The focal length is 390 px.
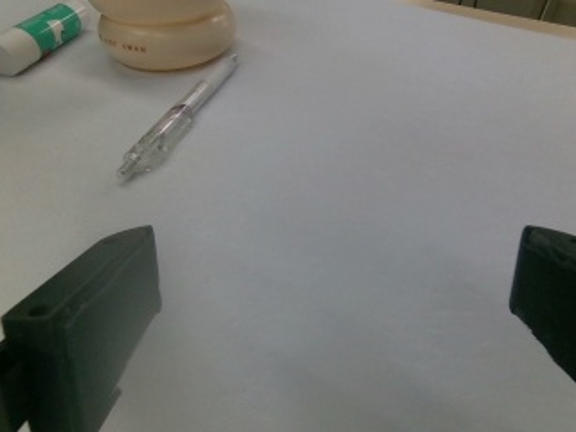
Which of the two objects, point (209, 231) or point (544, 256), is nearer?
point (544, 256)

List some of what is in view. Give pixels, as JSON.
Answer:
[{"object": "clear pen", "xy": [179, 117]}]

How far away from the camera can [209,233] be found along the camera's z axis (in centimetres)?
17.3

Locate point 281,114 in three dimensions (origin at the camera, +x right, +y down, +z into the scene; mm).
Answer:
(-4, -63, 242)

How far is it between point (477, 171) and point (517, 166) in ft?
0.075

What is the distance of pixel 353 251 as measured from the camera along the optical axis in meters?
0.163

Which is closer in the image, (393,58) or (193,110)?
(193,110)

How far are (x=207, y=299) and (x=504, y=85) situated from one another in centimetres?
24.5

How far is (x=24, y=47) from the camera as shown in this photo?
11.30 inches

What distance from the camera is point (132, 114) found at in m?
0.247

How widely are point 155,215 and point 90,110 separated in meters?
0.114

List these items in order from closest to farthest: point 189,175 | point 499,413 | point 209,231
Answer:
point 499,413, point 209,231, point 189,175

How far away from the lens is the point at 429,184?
193 millimetres

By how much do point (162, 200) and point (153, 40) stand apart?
0.452 ft

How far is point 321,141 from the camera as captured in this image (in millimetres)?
220

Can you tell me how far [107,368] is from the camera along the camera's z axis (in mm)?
69

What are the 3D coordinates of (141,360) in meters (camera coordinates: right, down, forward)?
(-0.049, 0.048, 0.132)

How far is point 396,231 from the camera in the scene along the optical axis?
0.171 metres
